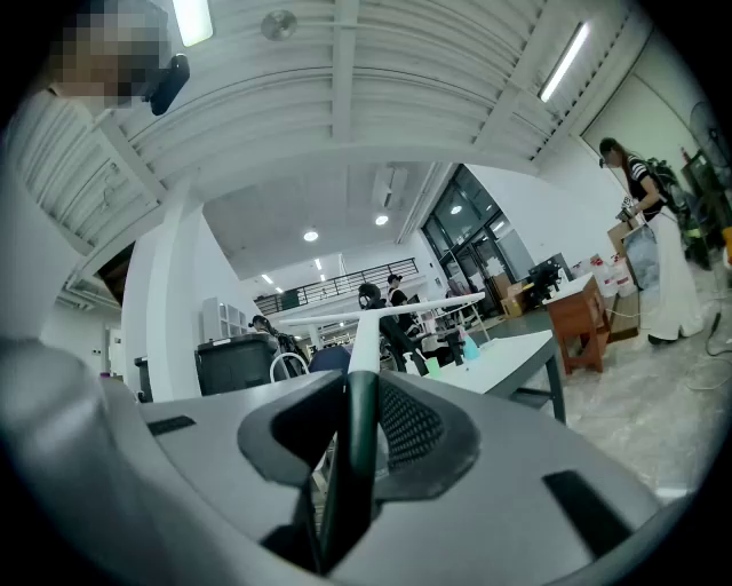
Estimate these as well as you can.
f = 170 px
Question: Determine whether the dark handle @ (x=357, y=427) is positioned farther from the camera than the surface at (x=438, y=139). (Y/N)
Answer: N

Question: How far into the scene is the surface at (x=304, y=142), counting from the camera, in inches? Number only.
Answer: 47.7

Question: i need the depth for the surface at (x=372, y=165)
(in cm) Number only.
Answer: 386.7

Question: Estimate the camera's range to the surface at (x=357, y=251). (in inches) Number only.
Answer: 269.0

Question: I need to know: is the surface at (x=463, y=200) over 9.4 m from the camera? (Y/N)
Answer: N

